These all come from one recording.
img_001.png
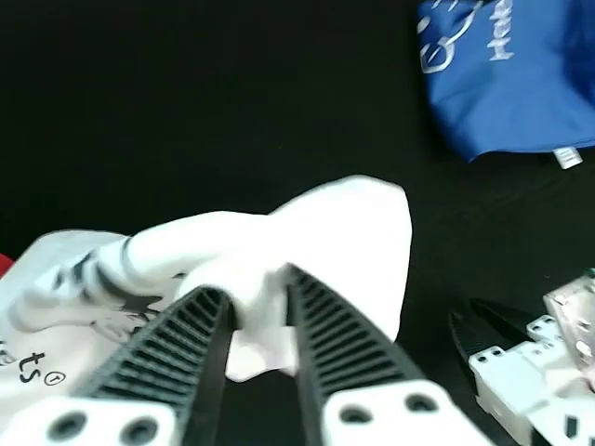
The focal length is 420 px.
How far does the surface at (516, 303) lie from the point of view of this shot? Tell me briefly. 33.4 cm.
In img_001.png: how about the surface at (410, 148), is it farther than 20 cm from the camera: yes
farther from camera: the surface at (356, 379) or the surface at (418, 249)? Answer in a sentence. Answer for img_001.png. My answer is the surface at (418, 249).
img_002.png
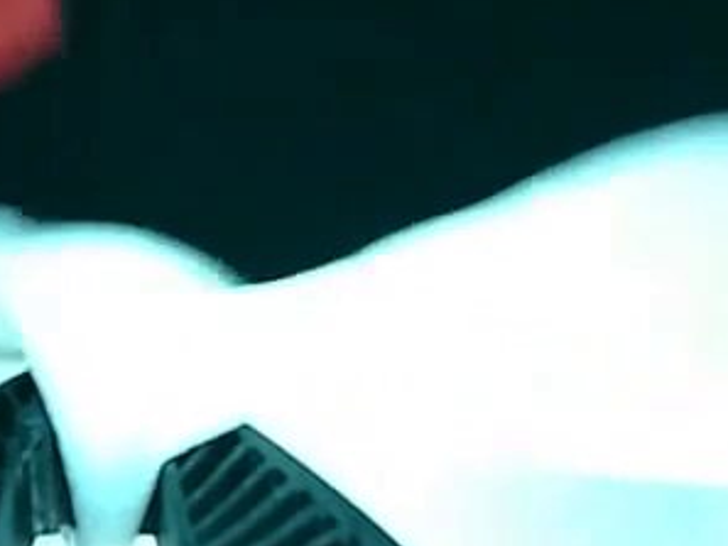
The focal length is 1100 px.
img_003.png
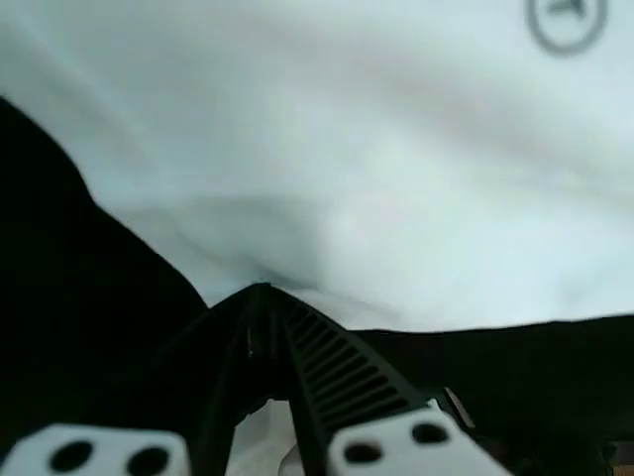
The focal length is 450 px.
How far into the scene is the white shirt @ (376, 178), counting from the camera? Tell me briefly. About 14.4 cm.
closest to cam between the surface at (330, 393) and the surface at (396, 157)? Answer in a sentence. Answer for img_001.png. The surface at (330, 393) sits closer.
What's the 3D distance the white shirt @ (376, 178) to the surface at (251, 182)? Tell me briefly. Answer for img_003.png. Best guess: 4.0 cm.
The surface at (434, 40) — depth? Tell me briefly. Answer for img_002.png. 24.2 cm from the camera.
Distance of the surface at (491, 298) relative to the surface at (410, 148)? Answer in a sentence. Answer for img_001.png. My estimate is 14.1 cm.
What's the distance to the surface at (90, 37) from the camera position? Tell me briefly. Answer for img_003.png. Roughly 11.6 cm.
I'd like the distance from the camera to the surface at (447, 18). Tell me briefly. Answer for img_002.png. 24.0 cm from the camera.
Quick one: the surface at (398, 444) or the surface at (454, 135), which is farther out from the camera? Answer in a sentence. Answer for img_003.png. I'd go with the surface at (454, 135).
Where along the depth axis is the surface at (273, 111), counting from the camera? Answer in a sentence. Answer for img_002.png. The camera is 24.5 cm from the surface at (273, 111).
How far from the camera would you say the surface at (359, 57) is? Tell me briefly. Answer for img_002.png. About 24.3 cm from the camera.
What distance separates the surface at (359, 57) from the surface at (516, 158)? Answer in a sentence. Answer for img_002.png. I'd say 4.1 cm.
